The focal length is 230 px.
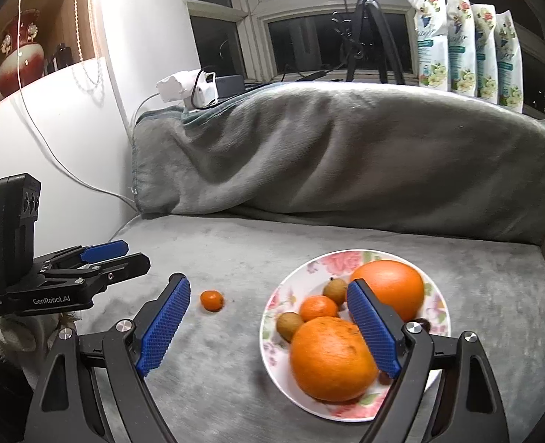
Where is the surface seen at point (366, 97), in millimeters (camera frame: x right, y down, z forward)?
(109, -141, 214)

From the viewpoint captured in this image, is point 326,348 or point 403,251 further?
point 403,251

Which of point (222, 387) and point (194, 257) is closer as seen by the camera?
point (222, 387)

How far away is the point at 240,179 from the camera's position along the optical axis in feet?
1.102

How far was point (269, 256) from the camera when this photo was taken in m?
0.302

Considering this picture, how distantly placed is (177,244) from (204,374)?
227 millimetres

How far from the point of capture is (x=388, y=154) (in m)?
0.237

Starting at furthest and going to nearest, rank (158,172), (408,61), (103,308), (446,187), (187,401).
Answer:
(408,61) > (158,172) > (103,308) > (446,187) > (187,401)

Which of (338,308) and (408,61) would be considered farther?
(408,61)

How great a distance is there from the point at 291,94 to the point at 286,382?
30.6 centimetres

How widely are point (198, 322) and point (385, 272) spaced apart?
0.672 ft

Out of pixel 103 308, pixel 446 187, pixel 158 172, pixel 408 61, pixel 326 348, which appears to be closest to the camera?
pixel 326 348

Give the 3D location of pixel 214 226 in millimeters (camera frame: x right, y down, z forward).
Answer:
(-98, 8, 374)

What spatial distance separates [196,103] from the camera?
1.077 ft

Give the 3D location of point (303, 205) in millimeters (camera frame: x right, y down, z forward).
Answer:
(45, -23, 330)

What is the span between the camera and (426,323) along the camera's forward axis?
151mm

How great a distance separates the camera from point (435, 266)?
23.0cm

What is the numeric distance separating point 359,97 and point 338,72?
0.807m

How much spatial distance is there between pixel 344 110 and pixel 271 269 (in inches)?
8.37

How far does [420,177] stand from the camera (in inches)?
9.20

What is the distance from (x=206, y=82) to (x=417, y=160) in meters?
0.362

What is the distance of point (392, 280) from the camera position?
164 mm

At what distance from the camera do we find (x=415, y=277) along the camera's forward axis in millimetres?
161
